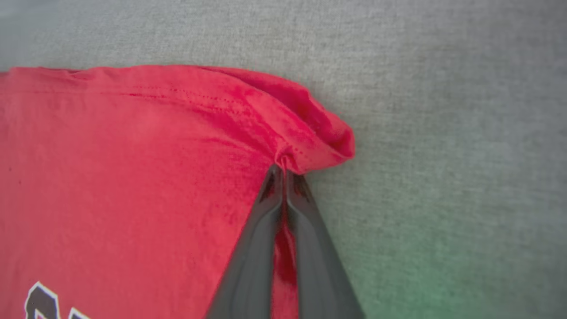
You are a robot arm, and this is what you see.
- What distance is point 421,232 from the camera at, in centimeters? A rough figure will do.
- Approximately 8 cm
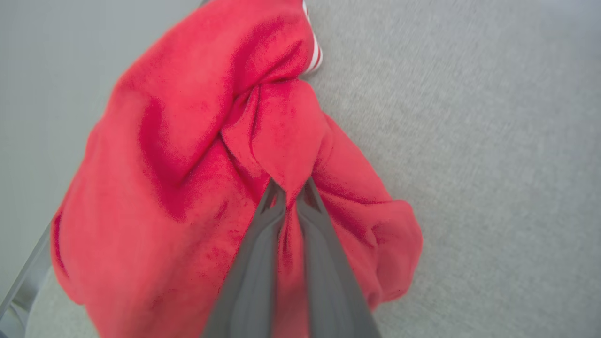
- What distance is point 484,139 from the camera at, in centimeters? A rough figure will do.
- Approximately 17 cm
